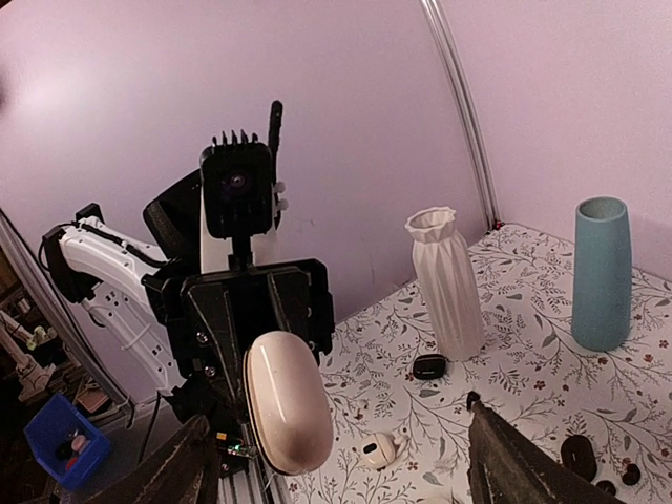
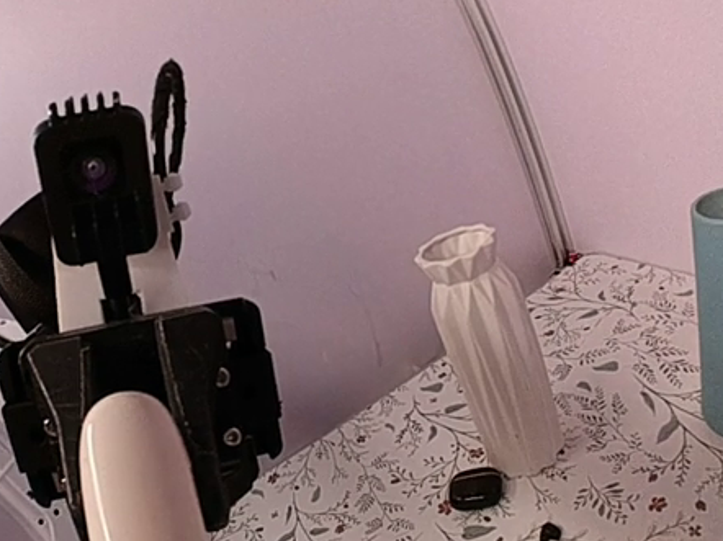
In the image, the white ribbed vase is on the right.
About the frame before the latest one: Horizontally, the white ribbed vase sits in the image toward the right.
